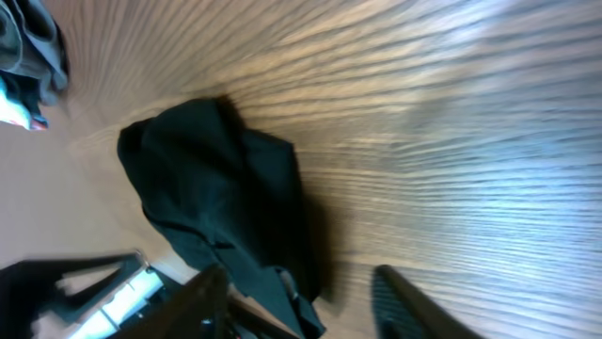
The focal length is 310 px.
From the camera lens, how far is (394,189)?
0.607ft

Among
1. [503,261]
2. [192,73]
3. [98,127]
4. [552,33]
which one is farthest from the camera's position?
[98,127]

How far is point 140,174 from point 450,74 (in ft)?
0.84

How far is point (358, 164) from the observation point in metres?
0.19

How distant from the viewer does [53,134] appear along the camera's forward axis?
0.82 meters

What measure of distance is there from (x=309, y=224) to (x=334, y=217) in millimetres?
34

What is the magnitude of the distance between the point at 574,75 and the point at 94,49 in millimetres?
445

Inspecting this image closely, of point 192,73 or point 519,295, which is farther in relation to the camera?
point 192,73

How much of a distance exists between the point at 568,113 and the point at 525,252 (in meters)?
0.07

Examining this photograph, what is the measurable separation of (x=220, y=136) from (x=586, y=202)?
0.695 ft

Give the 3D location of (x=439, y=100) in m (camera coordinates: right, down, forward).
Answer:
(0.066, -0.032, 0.141)

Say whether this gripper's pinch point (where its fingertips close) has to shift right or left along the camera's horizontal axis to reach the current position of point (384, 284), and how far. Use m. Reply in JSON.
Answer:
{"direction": "right", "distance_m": 0.023}

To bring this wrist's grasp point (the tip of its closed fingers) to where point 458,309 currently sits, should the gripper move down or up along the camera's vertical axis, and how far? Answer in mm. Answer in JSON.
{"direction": "down", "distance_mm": 59}

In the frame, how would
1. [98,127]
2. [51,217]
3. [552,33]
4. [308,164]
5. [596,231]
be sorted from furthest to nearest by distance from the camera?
[51,217] > [98,127] > [308,164] > [596,231] > [552,33]

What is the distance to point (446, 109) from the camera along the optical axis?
142mm

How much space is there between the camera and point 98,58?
37.3 centimetres

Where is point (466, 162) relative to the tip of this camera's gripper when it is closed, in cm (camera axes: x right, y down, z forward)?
(8.2, -3.8, 5.4)

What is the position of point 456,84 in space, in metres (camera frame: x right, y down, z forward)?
(0.070, -0.037, 0.133)

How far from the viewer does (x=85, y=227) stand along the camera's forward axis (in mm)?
911

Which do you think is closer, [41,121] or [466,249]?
[466,249]

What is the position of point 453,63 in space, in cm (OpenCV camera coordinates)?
(6.7, -4.5, 13.0)

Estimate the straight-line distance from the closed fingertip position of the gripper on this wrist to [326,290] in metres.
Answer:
0.23

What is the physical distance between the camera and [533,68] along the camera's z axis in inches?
4.46

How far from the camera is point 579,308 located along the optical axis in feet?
0.49

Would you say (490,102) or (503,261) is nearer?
(490,102)

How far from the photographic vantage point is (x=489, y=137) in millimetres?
136

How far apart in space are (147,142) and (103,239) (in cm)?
87.2
